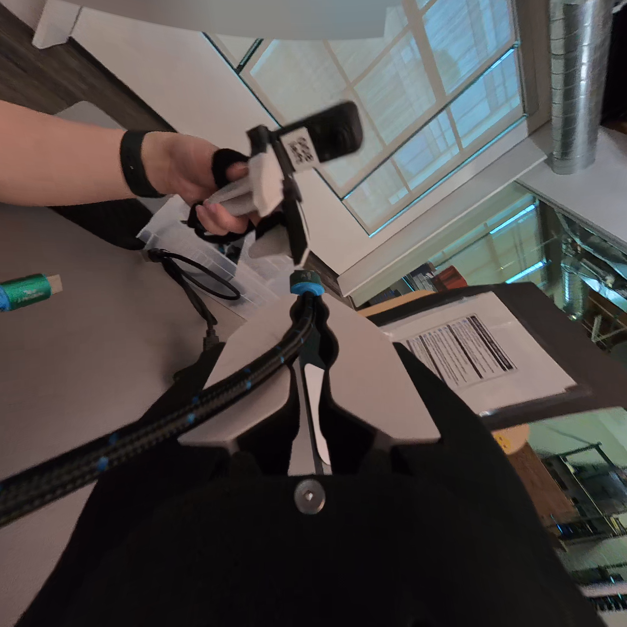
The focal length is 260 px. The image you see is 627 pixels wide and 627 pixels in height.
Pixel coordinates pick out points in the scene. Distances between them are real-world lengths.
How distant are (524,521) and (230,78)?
3.02 metres

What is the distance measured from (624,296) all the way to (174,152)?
4.86 metres

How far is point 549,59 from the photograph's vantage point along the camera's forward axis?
247.4 centimetres

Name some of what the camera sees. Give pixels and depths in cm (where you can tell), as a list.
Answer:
- thin cable [210, 339]
- printed sheet [475, 356]: 46.9 cm
- black braided HDMI cable [210, 390]
- blue collar [305, 283]: 13.6 cm

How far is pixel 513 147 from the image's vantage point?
303.5cm

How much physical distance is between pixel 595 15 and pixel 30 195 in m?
3.17

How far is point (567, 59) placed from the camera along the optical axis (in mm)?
1954

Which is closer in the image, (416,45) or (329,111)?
(329,111)

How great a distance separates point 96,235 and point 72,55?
2637mm

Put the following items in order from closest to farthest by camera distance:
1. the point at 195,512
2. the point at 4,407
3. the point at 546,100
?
the point at 195,512, the point at 4,407, the point at 546,100

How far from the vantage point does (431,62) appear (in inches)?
94.82

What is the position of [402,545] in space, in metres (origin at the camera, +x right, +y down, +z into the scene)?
(0.015, 0.039, 0.044)

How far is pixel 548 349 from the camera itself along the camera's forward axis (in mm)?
432

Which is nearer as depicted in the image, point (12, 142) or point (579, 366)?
point (12, 142)

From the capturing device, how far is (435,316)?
0.54 metres

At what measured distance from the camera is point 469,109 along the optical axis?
275.0 centimetres

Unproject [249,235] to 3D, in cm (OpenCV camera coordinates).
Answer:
(-15.0, -18.3, 62.1)

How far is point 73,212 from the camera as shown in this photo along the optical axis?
372mm
